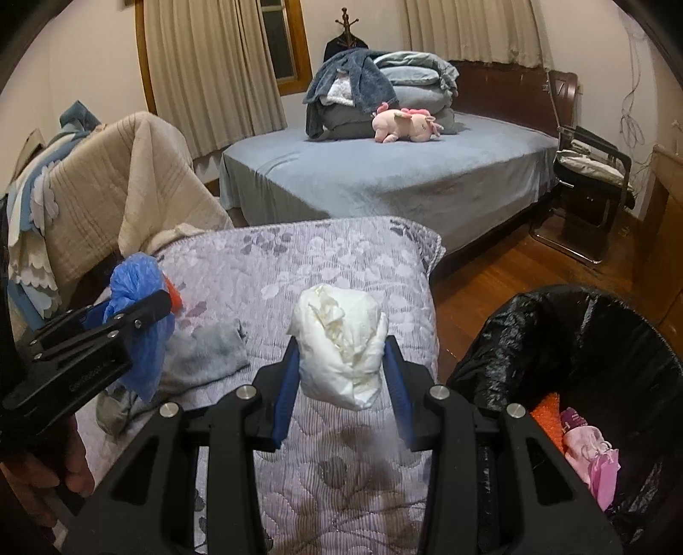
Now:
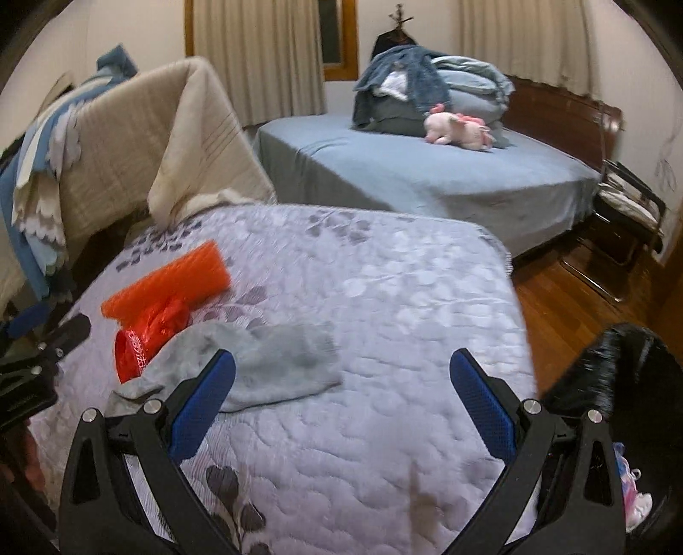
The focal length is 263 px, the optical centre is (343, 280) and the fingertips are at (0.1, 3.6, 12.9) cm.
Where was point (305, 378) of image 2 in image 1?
[224, 363]
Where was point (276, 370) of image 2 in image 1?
[205, 359]
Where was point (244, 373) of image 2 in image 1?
[185, 364]
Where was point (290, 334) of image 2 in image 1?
[212, 332]
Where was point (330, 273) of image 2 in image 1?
[253, 283]
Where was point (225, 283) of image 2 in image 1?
[178, 302]
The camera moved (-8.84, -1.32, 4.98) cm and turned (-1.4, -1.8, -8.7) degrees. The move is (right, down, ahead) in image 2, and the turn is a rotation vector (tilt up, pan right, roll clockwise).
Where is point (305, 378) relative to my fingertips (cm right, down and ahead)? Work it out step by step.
In image 1: (224, 363)
Lens distortion: too large to triangulate
Estimated depth ≈ 17.3 cm
Right of the camera ≈ -2.6 cm
Down from the camera ≈ 6.8 cm
From the fingertips = (right, down, depth) - fingertips = (-2.6, 6.8, 17.3) - (0.1, 3.6, 12.9) = (-2.7, 3.2, 4.4) cm
Between the fingers? no
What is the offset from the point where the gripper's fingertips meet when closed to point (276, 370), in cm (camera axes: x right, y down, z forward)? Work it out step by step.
In image 1: (205, 359)
Lens distortion: too large to triangulate
Estimated depth ≈ 17.5 cm
Right of the camera ≈ -4.8 cm
Down from the camera ≈ 6.4 cm
From the fingertips = (right, down, depth) - fingertips = (-4.8, 6.4, 17.5) - (0.1, 3.6, 12.9) = (-4.9, 2.8, 4.6) cm
Between the fingers? no
